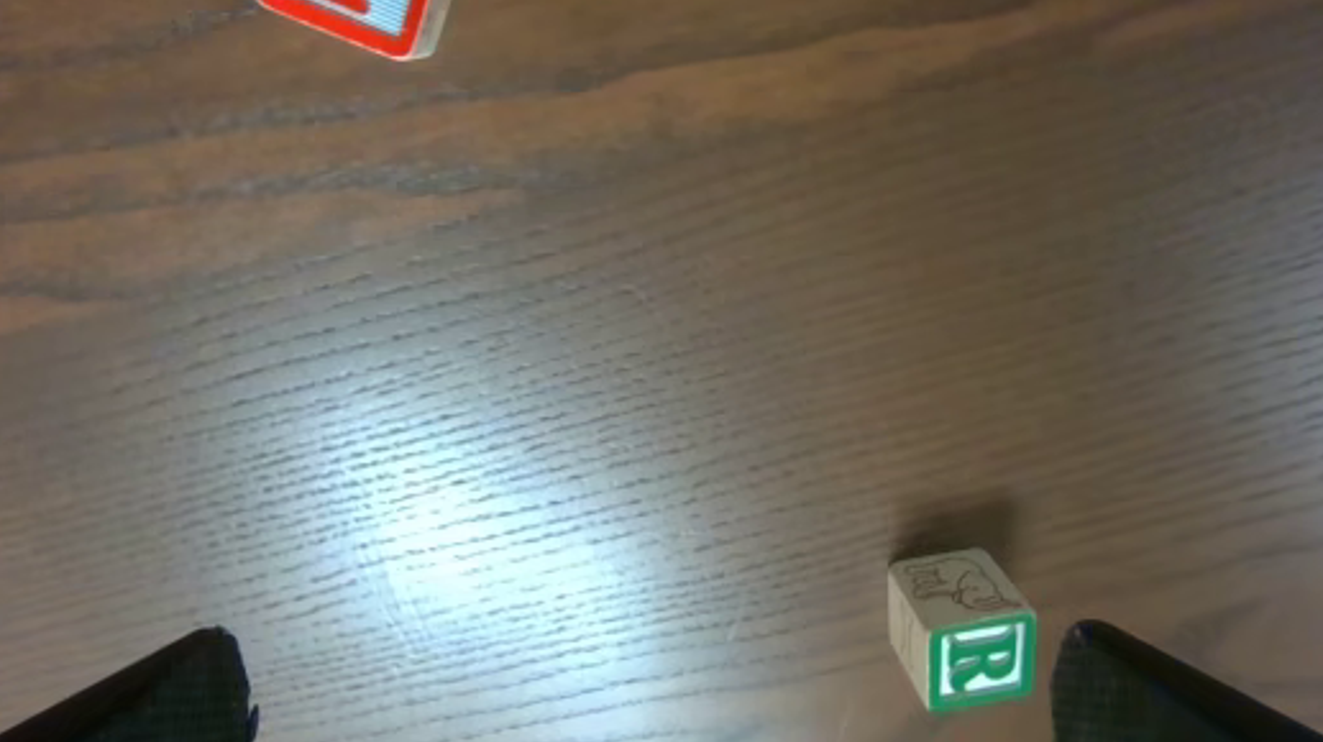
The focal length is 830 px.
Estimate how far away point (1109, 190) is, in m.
0.208
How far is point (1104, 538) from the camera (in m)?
0.250
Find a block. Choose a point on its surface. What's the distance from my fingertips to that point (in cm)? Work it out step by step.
Where the fingertips would meet: pixel (632, 689), depth ≈ 9.5 cm
Block: pixel (958, 607), depth ≈ 22.6 cm
Forward = object depth - fingertip depth = 22.6 - 9.5 = 13.1 cm
Right of the fingertips ≈ 8.9 cm
Down from the fingertips ≈ 2.6 cm
Straight-line distance = √(forward² + right² + down²) = √(13.1² + 8.9² + 2.6²) = 16.0 cm
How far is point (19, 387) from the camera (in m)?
0.205
